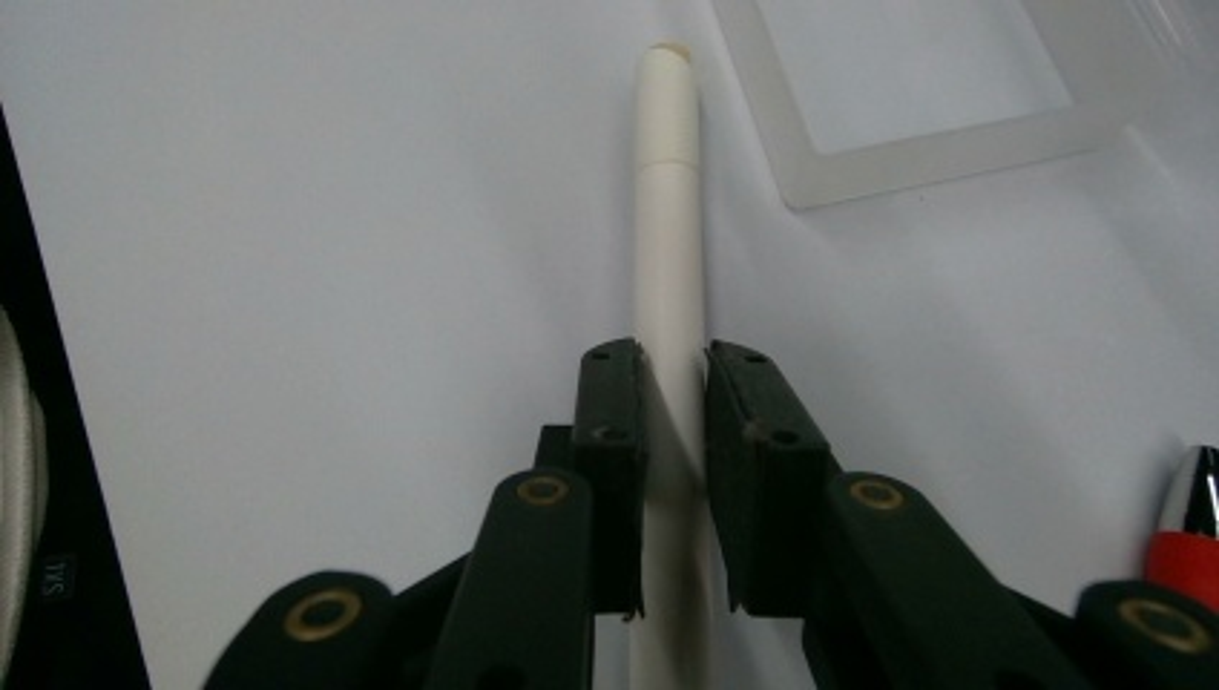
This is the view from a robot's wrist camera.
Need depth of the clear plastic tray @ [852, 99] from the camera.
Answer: ~134 mm
